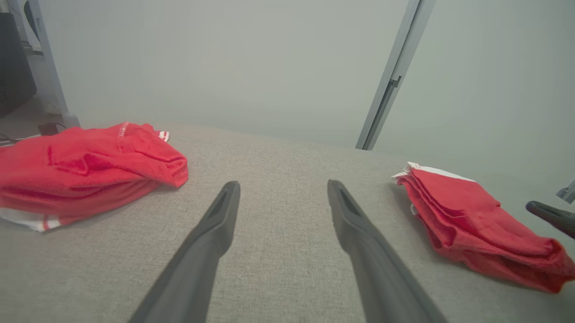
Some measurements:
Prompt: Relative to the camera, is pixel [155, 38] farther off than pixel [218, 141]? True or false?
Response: True

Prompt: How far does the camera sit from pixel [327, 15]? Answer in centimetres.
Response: Somewhere near 57.1 cm.

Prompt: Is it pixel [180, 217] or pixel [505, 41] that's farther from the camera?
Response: Pixel [505, 41] is more distant.

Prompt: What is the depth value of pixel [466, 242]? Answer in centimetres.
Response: It's about 21.4 cm away.

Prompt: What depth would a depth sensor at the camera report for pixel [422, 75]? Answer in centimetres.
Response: 66.8 cm, roughly.

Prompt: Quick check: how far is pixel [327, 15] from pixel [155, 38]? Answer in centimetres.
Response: It's about 46.1 cm.

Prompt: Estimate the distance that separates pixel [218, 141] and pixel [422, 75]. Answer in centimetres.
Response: I get 65.1 cm.

